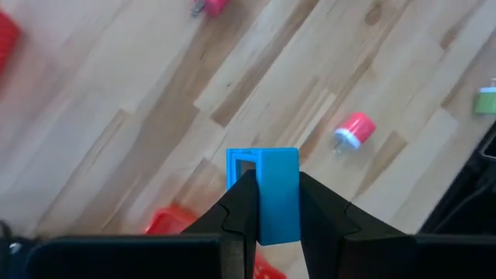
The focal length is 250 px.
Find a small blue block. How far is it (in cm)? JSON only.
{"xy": [276, 161], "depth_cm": 9.0}
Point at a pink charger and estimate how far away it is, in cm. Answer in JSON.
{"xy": [353, 132], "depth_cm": 29.0}
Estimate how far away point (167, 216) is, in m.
0.276
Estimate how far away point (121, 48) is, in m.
0.251
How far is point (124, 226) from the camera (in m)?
0.273
